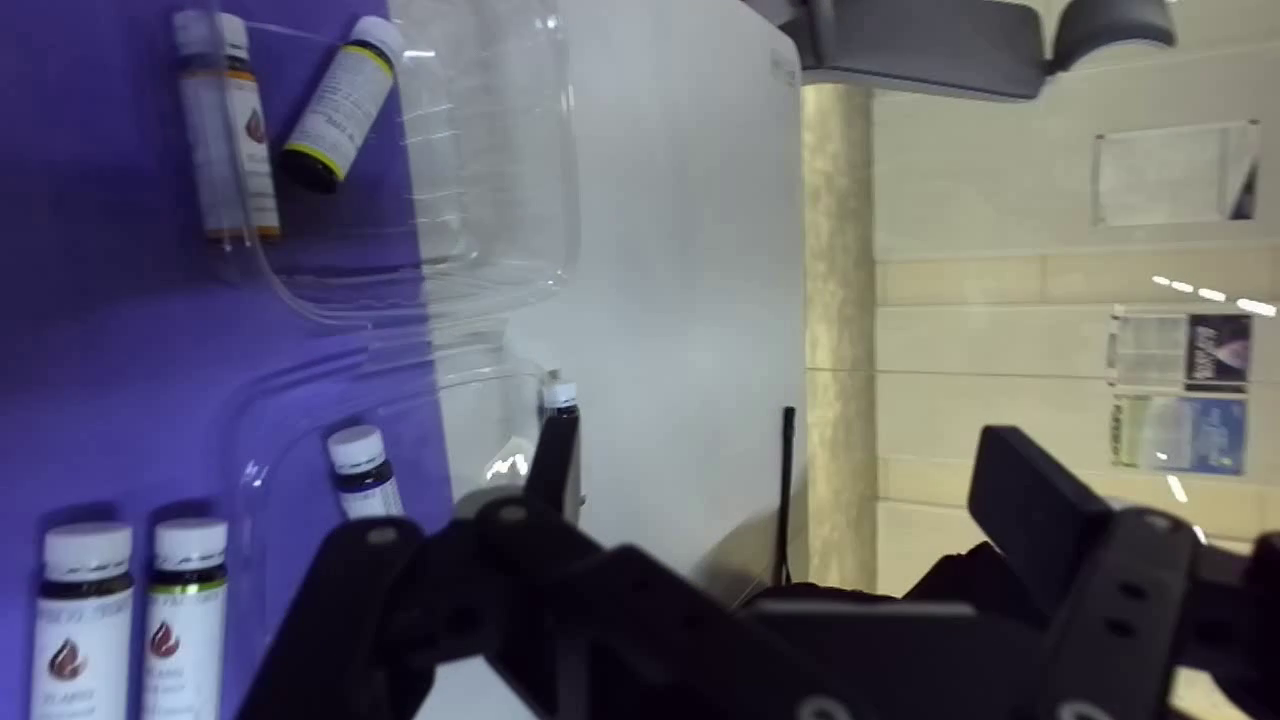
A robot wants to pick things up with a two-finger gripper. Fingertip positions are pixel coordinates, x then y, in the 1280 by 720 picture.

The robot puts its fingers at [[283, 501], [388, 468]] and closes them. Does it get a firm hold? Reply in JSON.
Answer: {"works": true}

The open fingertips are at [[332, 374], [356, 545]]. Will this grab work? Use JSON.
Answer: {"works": true}

